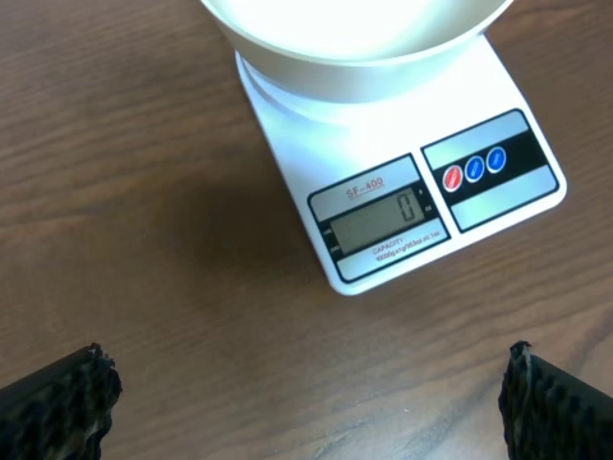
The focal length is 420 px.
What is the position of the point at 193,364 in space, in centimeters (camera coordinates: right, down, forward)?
(-6.4, 7.7, 23.7)

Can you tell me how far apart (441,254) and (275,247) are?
97mm

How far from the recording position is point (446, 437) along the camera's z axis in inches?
8.73

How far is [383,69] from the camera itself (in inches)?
6.75

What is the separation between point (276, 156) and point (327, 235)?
5.6 centimetres

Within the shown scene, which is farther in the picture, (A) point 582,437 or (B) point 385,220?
(B) point 385,220

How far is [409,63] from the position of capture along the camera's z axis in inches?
6.63

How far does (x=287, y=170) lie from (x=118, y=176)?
0.11 m

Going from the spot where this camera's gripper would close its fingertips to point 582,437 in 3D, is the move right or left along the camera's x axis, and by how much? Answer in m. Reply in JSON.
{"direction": "right", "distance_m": 0.048}

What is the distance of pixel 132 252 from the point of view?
25.5 centimetres

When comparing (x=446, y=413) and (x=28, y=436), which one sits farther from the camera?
(x=446, y=413)

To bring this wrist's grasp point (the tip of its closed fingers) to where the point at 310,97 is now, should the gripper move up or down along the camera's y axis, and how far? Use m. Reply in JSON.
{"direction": "up", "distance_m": 0.101}

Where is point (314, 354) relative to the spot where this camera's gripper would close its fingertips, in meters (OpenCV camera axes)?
(0.004, 0.037, 0.140)

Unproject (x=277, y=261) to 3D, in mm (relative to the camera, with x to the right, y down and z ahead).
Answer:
(-17, 19, 250)

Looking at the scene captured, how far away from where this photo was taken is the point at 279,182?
26.3 cm

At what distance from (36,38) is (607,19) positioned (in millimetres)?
404

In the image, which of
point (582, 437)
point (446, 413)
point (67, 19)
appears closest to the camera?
point (582, 437)

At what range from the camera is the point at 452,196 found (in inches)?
9.38

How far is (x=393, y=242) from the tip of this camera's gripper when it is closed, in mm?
150

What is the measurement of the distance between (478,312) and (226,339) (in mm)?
146

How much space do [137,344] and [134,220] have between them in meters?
0.07

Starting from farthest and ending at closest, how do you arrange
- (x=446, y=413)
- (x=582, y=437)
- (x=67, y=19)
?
(x=67, y=19)
(x=446, y=413)
(x=582, y=437)

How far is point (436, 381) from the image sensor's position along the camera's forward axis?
22.9 centimetres

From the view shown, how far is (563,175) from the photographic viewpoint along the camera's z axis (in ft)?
0.79

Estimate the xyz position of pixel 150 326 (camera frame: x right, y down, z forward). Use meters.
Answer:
(-0.092, 0.056, 0.244)

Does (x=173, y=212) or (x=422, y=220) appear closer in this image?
(x=422, y=220)

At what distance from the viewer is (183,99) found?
281mm
